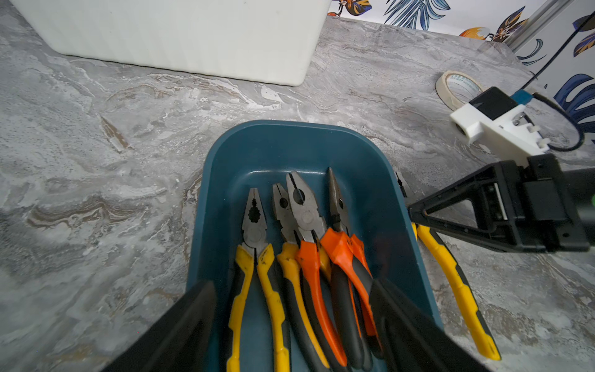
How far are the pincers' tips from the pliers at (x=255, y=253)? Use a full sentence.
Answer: The Euclidean distance from the gripper fingertips to the pliers at (x=255, y=253) is 0.094 metres.
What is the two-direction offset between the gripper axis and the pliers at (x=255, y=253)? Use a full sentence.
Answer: The sideways and vertical offset from the gripper's axis to the pliers at (x=255, y=253) is 0.033 metres to the left and 0.052 metres down.
